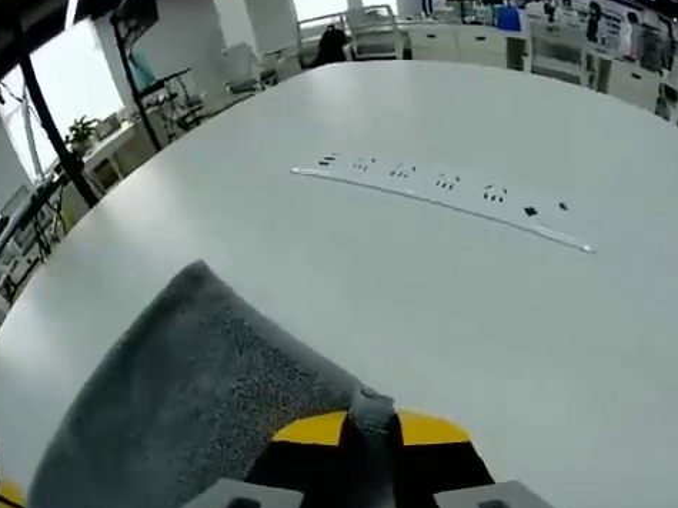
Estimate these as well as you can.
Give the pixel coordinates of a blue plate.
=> I can't see the blue plate here.
Locate any table and estimate the distance from the camera (cm).
=> column 575, row 360, 11.4cm
